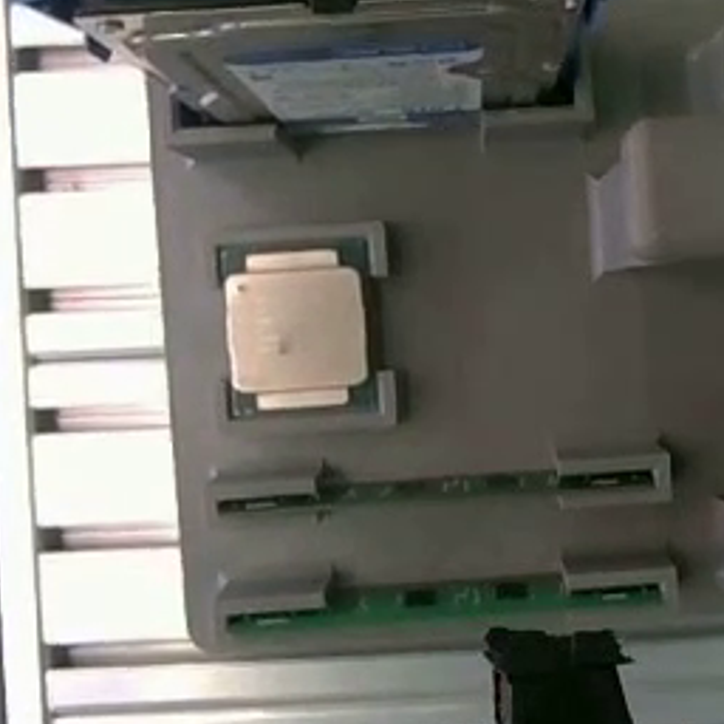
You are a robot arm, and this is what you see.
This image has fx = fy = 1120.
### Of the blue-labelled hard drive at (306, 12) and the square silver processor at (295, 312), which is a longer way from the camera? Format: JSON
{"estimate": "square silver processor"}

